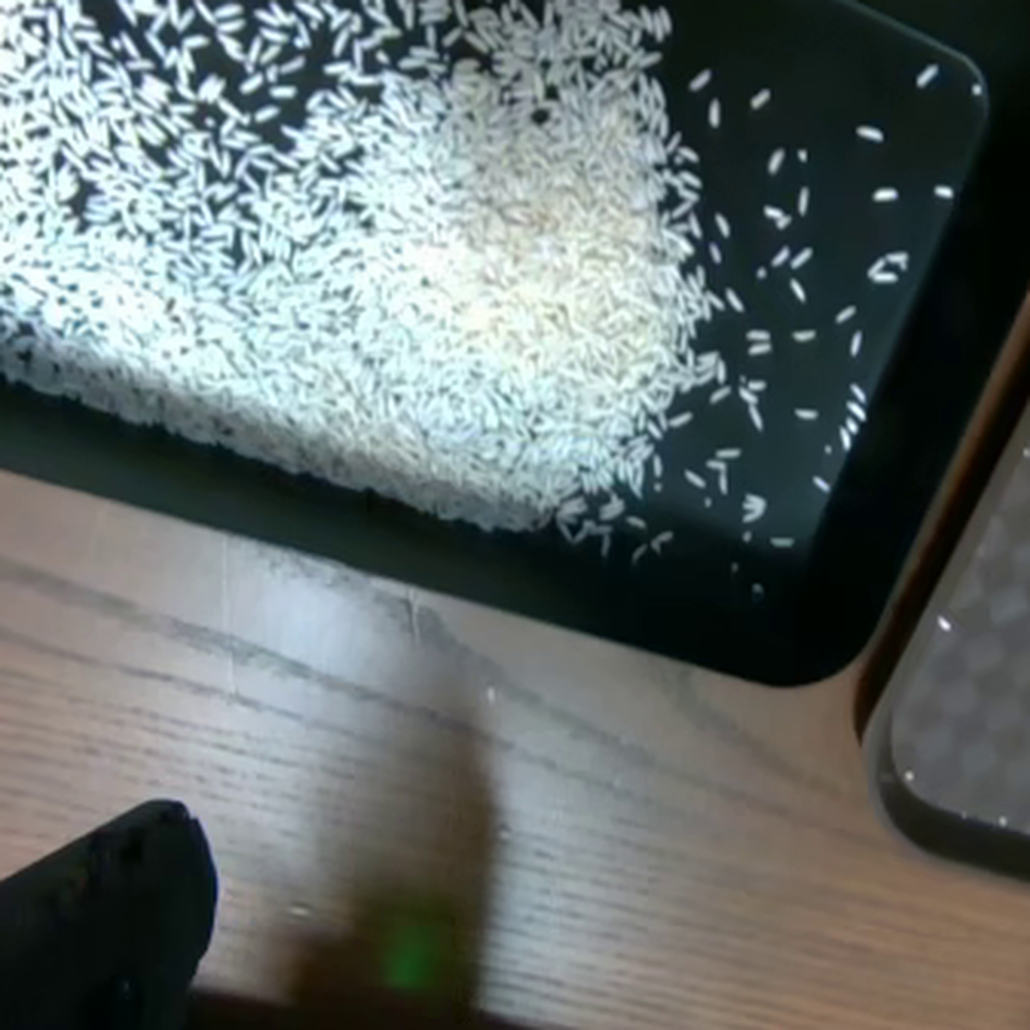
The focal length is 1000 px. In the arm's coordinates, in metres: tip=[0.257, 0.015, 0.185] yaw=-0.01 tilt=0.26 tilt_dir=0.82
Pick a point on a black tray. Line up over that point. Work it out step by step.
Black tray: pixel (680, 606)
Where the gripper would land: (530, 441)
Error right in the picture ≈ 0.044 m
Error up in the picture ≈ -0.052 m
Picture right, in the arm's axes = (cos(yaw), sin(yaw)) = (cos(-0.01), sin(-0.01)) = (1.000, -0.010)
Picture up, in the arm's axes = (-sin(yaw), cos(yaw)) = (0.010, 1.000)
Move = error right · picture right + error up · picture up = 0.044 · (1.000, -0.010) + (-0.052) · (0.010, 1.000) = (0.043, -0.052) m
New position = tip + move = (0.257, 0.015) + (0.043, -0.052) = (0.300, -0.037) m
Length of the move = √(0.043² + (-0.052)²) = 0.067 m
Lined up already (within 0.02 m)? 0.067 ≥ 0.02, so no
